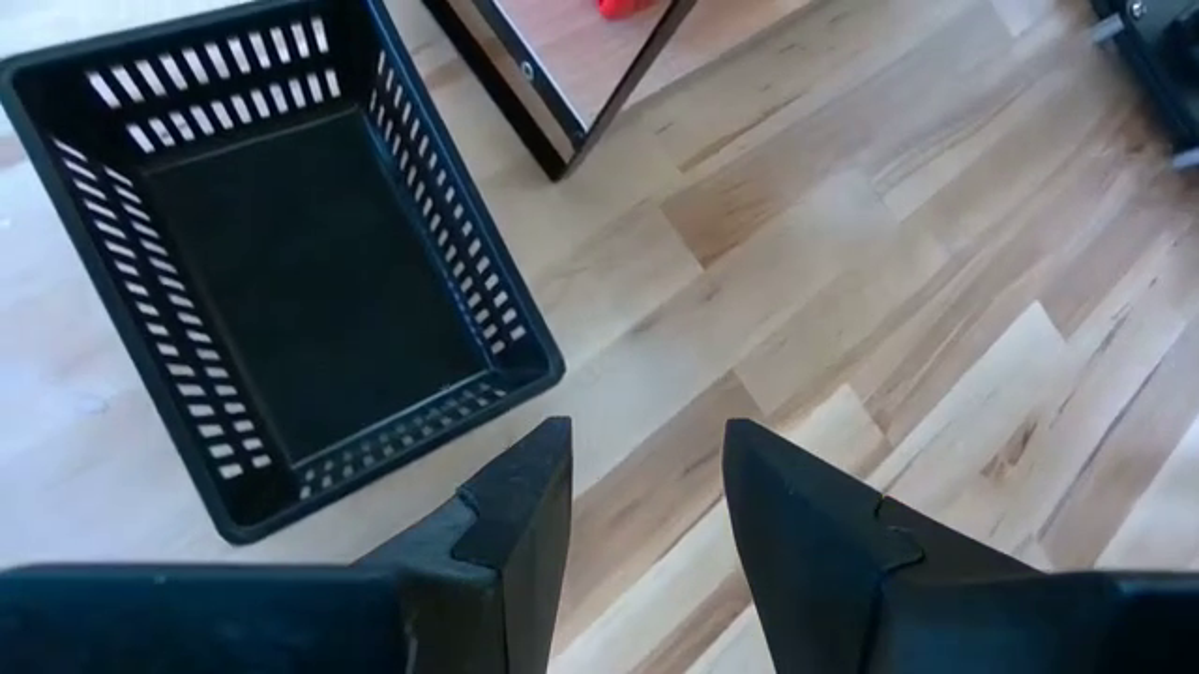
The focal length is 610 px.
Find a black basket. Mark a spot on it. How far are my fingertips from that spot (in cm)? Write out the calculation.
Where the fingertips would meet: pixel (660, 448), depth ≈ 11.0 cm
Black basket: pixel (313, 293), depth ≈ 23.5 cm
Forward = object depth - fingertip depth = 23.5 - 11.0 = 12.5 cm
Right of the fingertips ≈ -12.3 cm
Down from the fingertips ≈ -3.8 cm
Total distance = √(forward² + right² + down²) = √(12.5² + (-12.3)² + (-3.8)²) = 17.9 cm
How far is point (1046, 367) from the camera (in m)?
0.350
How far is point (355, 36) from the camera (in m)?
0.218
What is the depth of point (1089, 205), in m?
0.383
